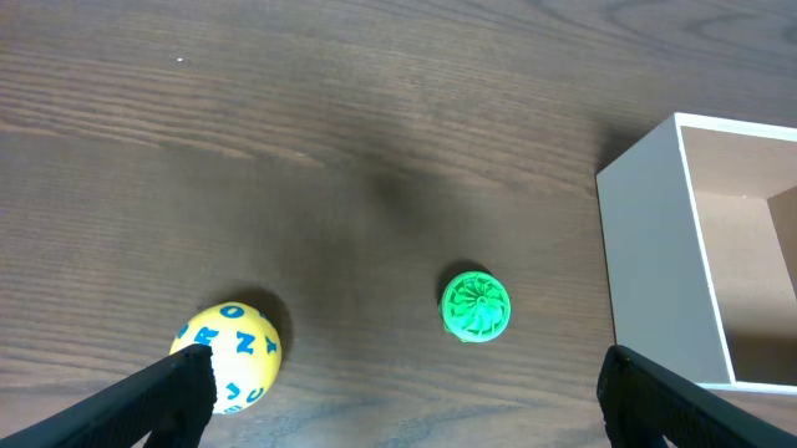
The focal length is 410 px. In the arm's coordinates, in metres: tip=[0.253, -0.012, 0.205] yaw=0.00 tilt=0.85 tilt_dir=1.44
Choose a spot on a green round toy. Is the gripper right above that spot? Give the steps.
Green round toy: pixel (475, 303)
Going straight down, the gripper lands at: (356, 381)
Offset right in the picture: about 0.083 m
Offset up in the picture: about 0.054 m
Picture right, in the arm's axes = (cos(yaw), sin(yaw)) = (cos(0.00), sin(0.00)) = (1.000, 0.000)
Picture up, in the arm's axes = (-sin(yaw), cos(yaw)) = (0.000, 1.000)
Move = offset right * picture right + offset up * picture up = 0.083 * (1.000, 0.000) + 0.054 * (0.000, 1.000) = (0.083, 0.054) m
Target = tip + move = (0.253, -0.012) + (0.083, 0.054) = (0.336, 0.042) m
Length of the move = sqrt(0.083^2 + 0.054^2) = 0.099 m
Lined up (within 0.02 m)? 0.099 >= 0.02, so no
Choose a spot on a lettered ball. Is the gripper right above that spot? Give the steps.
Lettered ball: pixel (231, 327)
Going straight down, the gripper lands at: (356, 381)
Offset right in the picture: about -0.078 m
Offset up in the picture: about 0.028 m
Picture right, in the arm's axes = (cos(yaw), sin(yaw)) = (cos(0.00), sin(0.00)) = (1.000, 0.000)
Picture up, in the arm's axes = (-sin(yaw), cos(yaw)) = (0.000, 1.000)
Move = offset right * picture right + offset up * picture up = -0.078 * (1.000, 0.000) + 0.028 * (0.000, 1.000) = (-0.078, 0.028) m
Target = tip + move = (0.253, -0.012) + (-0.078, 0.028) = (0.175, 0.016) m
Length of the move = sqrt((-0.078)^2 + 0.028^2) = 0.083 m
Lined up (within 0.02 m)? 0.083 >= 0.02, so no
